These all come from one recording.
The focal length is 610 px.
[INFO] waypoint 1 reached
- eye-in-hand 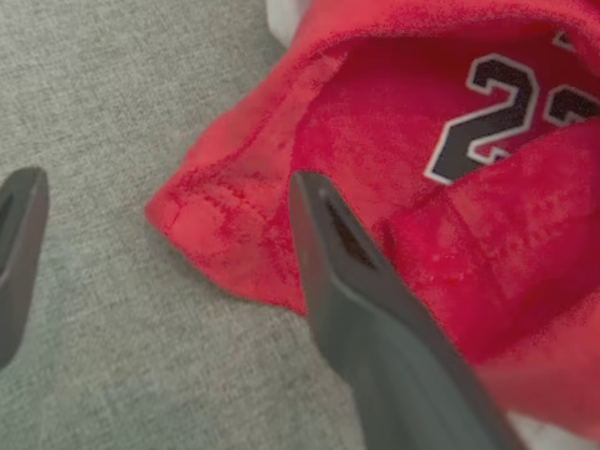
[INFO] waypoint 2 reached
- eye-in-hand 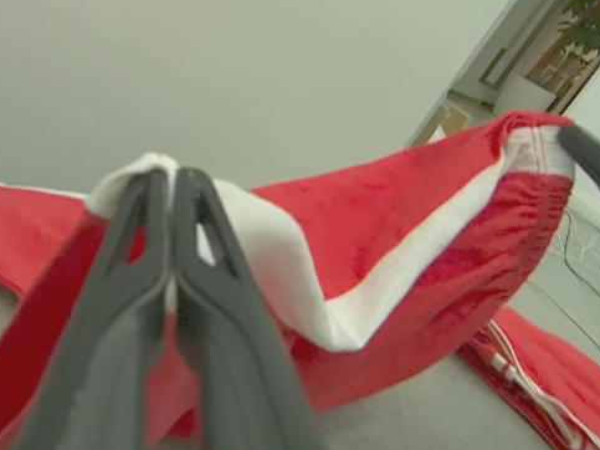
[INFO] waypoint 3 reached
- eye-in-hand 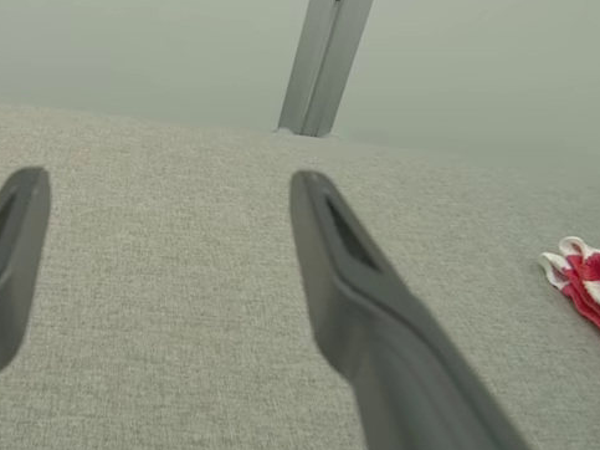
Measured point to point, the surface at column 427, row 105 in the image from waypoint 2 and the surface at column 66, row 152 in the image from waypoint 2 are seventy centimetres apart.
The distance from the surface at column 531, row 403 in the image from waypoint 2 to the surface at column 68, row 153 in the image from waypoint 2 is fifty-two centimetres.
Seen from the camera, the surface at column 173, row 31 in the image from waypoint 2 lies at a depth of sixty-eight centimetres.
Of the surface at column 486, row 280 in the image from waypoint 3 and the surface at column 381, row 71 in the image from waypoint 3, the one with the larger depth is the surface at column 381, row 71 in the image from waypoint 3.
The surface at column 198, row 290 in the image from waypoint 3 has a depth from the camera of thirty centimetres.
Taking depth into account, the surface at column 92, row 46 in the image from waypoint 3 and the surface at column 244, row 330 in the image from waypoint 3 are fifty-five centimetres apart.
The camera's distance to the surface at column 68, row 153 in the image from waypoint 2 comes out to seventy centimetres.
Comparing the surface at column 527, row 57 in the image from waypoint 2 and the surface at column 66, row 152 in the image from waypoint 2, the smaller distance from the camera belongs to the surface at column 66, row 152 in the image from waypoint 2.
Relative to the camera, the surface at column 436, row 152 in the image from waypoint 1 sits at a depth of thirteen centimetres.
